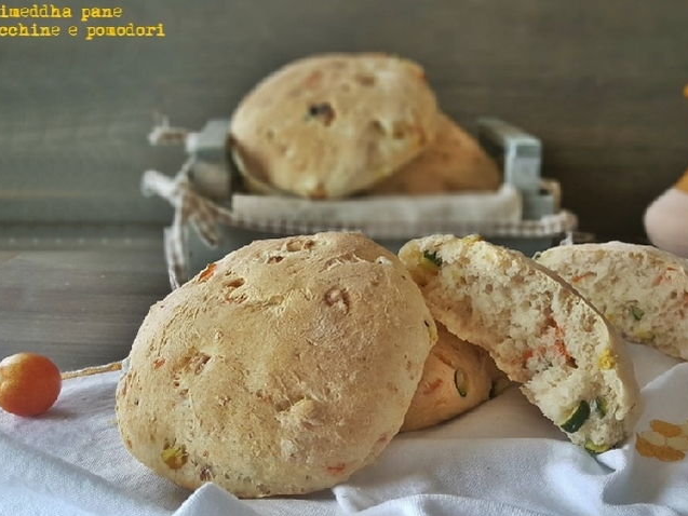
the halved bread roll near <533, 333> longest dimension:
4.3 inches
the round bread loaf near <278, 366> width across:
4.7 inches
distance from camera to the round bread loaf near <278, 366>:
18.5 inches
